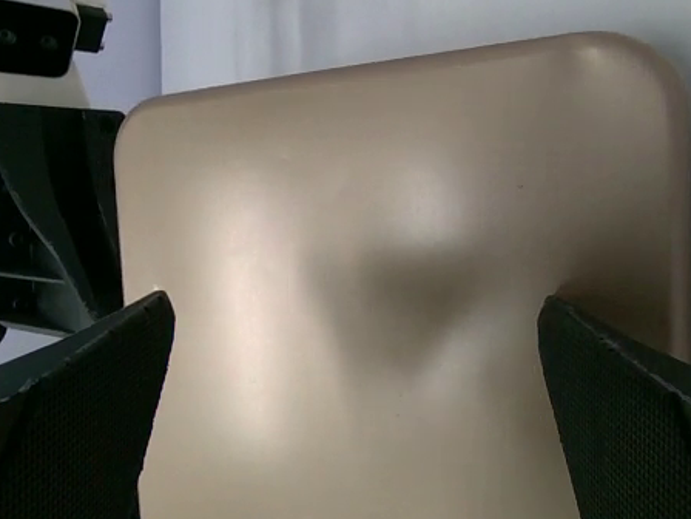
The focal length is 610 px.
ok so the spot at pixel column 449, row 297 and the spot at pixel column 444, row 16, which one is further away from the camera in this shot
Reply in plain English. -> The farther one is the spot at pixel column 444, row 16.
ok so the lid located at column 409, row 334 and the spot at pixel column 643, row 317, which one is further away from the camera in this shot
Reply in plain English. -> The farther one is the lid located at column 409, row 334.
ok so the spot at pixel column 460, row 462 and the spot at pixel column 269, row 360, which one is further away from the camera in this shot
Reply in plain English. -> The farther one is the spot at pixel column 269, row 360.
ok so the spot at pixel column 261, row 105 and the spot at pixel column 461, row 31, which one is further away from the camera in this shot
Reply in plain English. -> The farther one is the spot at pixel column 461, row 31.
